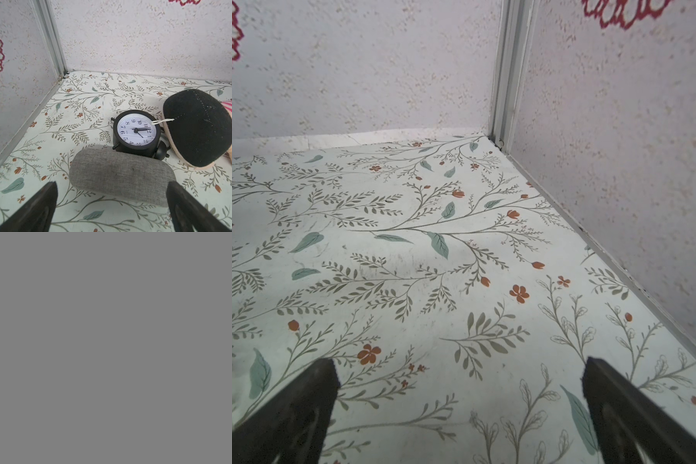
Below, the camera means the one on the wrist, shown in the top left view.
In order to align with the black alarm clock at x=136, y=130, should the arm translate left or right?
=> Right, judging by the image.
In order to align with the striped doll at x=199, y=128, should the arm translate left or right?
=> Right, judging by the image.
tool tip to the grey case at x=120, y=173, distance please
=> 0.096 m from the fingertips.
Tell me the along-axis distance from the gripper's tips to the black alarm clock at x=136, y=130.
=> 0.134 m.
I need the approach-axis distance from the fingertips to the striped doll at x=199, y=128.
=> 0.092 m.
